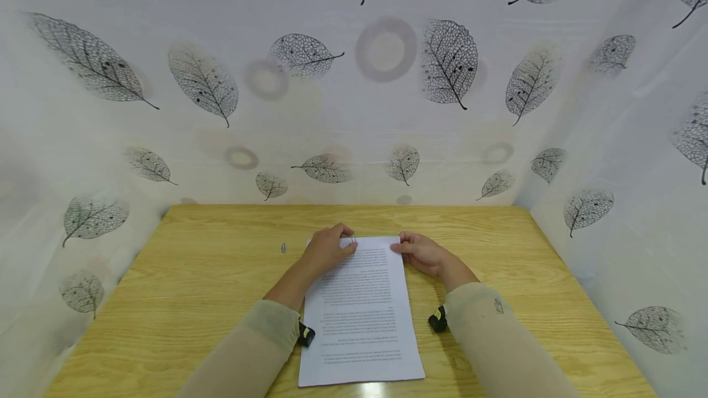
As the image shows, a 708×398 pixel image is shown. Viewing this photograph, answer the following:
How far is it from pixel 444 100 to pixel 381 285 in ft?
1.412

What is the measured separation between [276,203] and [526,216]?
68.6cm

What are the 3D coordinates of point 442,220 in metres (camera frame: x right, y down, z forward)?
(0.234, 0.064, 0.697)

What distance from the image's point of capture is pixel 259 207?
71.6 centimetres

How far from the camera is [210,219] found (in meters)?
0.676

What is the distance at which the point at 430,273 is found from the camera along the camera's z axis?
559 millimetres

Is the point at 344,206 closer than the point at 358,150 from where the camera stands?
No

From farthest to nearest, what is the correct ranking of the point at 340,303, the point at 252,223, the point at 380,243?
1. the point at 252,223
2. the point at 380,243
3. the point at 340,303

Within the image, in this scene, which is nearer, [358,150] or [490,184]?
[358,150]

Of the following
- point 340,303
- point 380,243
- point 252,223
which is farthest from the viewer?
point 252,223

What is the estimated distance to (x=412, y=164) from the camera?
62.3cm

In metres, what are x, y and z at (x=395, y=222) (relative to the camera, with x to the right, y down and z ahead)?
(0.108, 0.068, 0.688)

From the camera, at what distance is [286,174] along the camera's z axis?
0.629 meters

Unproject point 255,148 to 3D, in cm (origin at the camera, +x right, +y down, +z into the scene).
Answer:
(-21.4, -12.1, 56.1)

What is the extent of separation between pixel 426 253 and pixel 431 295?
0.101 meters

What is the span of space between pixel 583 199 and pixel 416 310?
43.1 centimetres

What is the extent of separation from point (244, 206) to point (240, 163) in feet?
0.562

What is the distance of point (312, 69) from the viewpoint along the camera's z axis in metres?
0.438

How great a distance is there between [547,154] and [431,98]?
0.381m

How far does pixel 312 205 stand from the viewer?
723mm

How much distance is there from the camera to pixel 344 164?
24.19 inches

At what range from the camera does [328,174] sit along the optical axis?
2.096 feet

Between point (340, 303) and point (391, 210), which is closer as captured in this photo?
point (340, 303)
